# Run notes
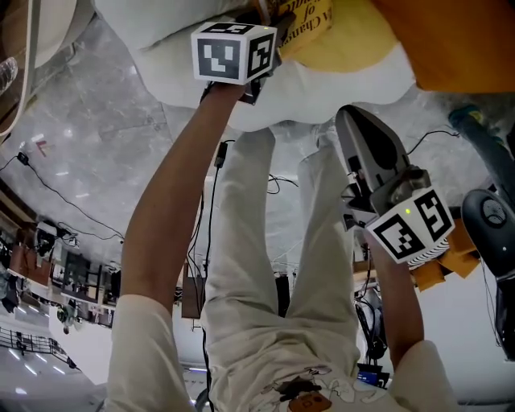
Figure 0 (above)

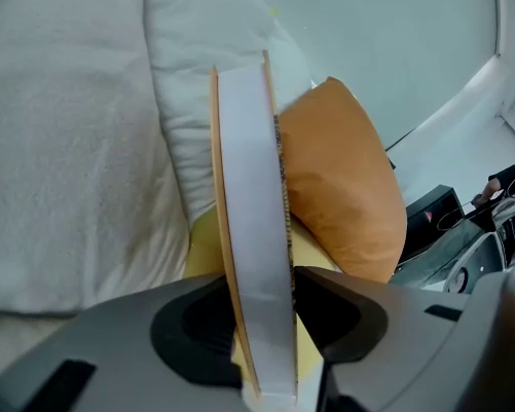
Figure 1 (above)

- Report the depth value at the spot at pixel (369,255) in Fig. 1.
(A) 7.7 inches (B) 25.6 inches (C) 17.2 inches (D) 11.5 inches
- D
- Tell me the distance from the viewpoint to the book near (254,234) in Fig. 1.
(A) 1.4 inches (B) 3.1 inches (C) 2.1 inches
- B
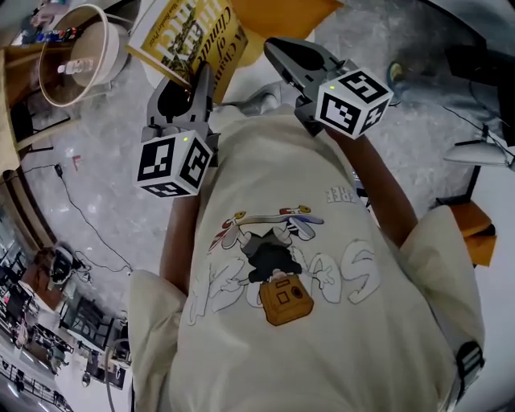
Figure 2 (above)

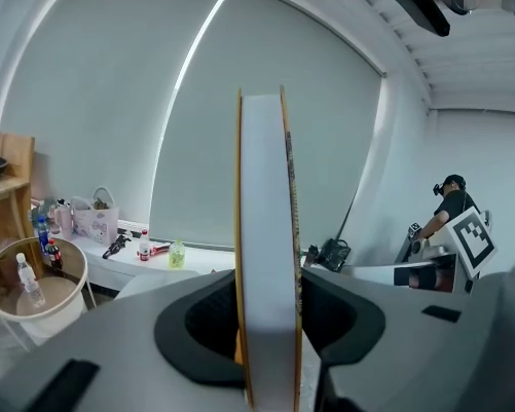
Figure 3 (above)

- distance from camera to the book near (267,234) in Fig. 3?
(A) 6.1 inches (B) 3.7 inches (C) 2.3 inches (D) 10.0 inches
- B
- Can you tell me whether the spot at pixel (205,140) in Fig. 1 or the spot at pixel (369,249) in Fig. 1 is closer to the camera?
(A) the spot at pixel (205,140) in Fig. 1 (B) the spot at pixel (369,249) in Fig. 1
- A
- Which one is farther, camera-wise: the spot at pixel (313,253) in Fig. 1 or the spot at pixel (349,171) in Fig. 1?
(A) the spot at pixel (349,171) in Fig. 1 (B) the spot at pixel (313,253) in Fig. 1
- B
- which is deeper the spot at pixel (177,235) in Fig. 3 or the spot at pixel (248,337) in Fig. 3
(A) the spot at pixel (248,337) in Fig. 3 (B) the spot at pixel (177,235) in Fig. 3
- B
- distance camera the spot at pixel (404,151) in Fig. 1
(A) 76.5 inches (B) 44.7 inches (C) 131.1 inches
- B
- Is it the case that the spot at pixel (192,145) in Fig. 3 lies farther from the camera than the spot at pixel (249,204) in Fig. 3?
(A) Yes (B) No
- A
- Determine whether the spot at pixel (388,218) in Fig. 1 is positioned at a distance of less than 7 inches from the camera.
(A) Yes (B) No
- B
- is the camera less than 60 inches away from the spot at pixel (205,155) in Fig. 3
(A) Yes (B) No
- A
